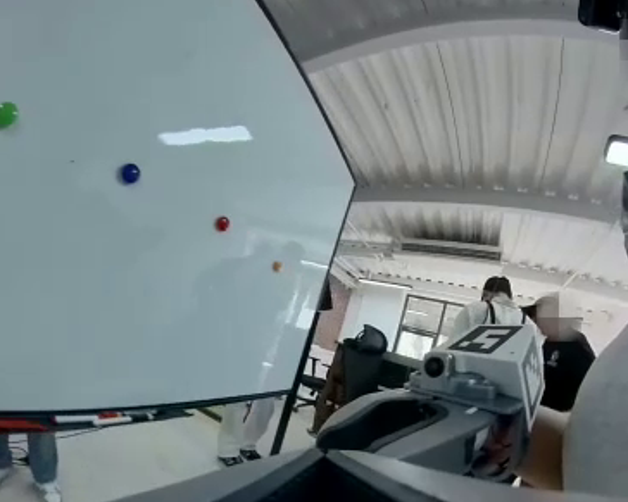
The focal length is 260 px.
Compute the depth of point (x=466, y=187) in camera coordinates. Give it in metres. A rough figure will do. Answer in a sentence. In this image, the depth of point (x=466, y=187) is roughly 2.70 m.
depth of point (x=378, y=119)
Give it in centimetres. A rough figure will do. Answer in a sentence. The camera sees point (x=378, y=119) at a depth of 235 cm.
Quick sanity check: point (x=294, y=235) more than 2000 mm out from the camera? Nope.
